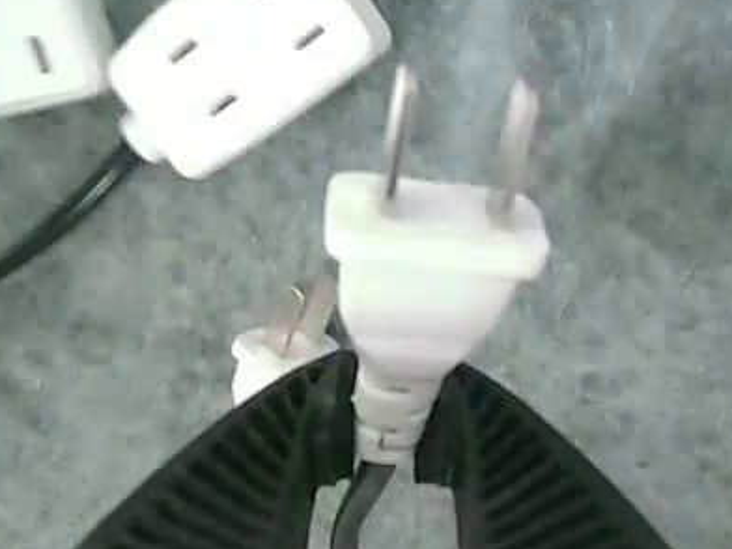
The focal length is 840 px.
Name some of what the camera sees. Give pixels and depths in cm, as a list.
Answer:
- white two-prong plug [436, 236]: 8.4 cm

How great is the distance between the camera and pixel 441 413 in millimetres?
118

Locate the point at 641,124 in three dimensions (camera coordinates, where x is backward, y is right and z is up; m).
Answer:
(-0.175, 0.059, 0.032)

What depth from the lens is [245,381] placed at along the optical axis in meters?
0.19

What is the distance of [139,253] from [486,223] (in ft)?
0.41

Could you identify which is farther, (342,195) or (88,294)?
(88,294)

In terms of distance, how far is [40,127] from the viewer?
0.610 ft

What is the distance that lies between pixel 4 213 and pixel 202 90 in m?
0.06

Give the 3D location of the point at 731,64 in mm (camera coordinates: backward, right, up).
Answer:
(-169, 76, 44)

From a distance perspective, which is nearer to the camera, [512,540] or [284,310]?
[512,540]

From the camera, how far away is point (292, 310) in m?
0.20

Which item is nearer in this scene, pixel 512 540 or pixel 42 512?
pixel 512 540

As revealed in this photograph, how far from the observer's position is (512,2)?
0.17 metres

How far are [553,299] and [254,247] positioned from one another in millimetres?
69

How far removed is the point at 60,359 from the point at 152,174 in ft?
0.17

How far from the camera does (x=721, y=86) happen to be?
17.1cm

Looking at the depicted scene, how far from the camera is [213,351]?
200 mm

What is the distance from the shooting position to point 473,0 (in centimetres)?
16.9
